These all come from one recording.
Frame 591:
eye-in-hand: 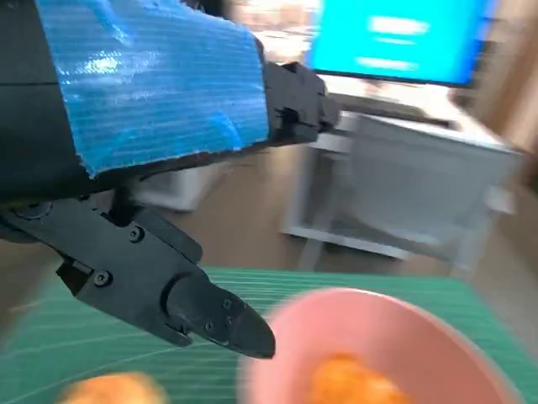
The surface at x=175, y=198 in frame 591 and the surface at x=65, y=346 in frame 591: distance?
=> 57.1 inches.
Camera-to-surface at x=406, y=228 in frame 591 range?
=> 40.8 inches.
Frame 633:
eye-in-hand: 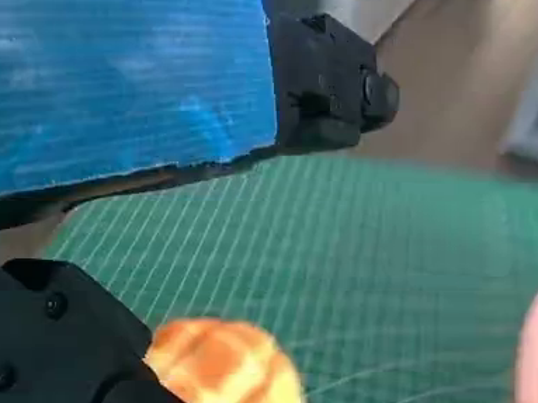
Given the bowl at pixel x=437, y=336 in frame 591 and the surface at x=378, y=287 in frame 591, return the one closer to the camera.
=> The bowl at pixel x=437, y=336 in frame 591.
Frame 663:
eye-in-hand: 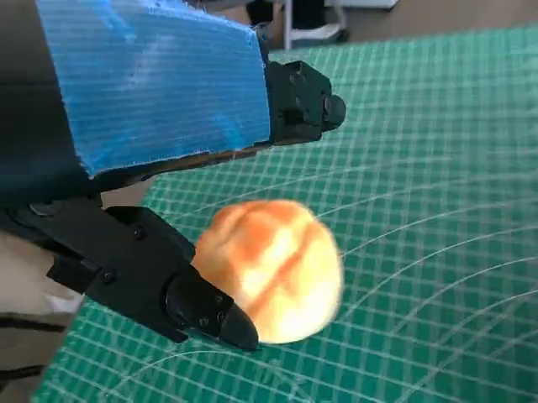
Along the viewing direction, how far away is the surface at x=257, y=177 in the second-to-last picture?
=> 15.1 inches.
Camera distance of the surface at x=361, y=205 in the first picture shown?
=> 41.7 inches.
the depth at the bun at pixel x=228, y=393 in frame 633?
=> 8.1 inches.
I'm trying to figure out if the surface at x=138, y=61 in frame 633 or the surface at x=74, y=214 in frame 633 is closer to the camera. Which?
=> The surface at x=138, y=61 in frame 633.
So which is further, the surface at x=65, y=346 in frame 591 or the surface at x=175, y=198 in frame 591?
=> The surface at x=175, y=198 in frame 591.
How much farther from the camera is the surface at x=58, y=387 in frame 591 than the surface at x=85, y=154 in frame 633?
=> 9.2 inches.
